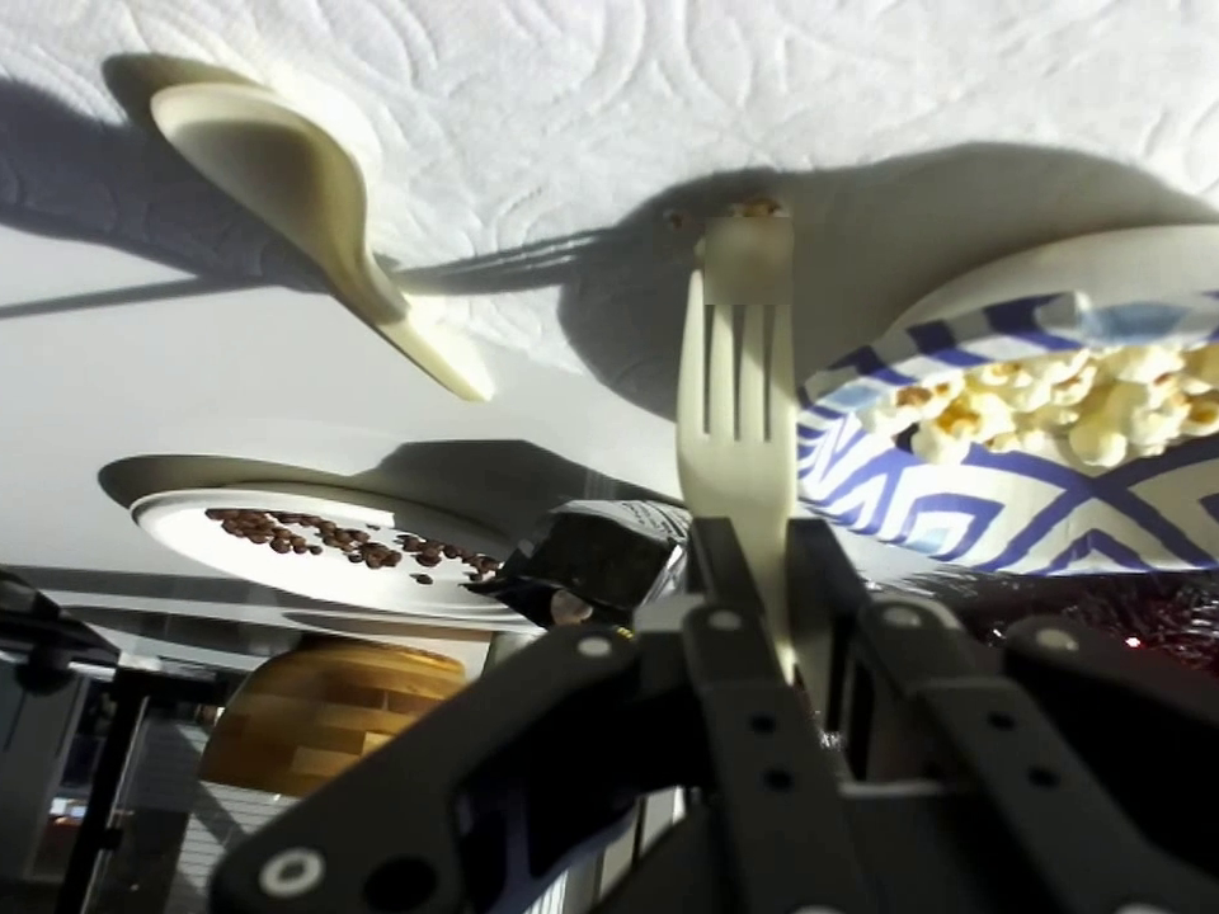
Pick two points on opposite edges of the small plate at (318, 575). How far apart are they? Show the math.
Real span: about 18.0 cm
Edges: (131, 511), (474, 568)
Apparent span = sqrt((474 - 131)^2 + (568 - 511)^2) = 348 px
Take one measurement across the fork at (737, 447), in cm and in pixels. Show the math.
Real span: about 2.2 cm
Edges: (678, 447), (794, 447)
Apparent span = 794 - 678 = 116 px
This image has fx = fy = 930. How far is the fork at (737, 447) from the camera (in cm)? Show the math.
Distance from the camera = focal length * real span / apparent span = 930 * 2.2 / 116 = 17.6 cm
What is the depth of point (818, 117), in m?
0.161
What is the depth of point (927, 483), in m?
0.264
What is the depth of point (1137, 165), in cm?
16.5
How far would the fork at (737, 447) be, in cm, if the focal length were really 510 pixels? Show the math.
Distance from the camera = focal length * real span / apparent span = 510 * 2.2 / 116 = 9.7 cm
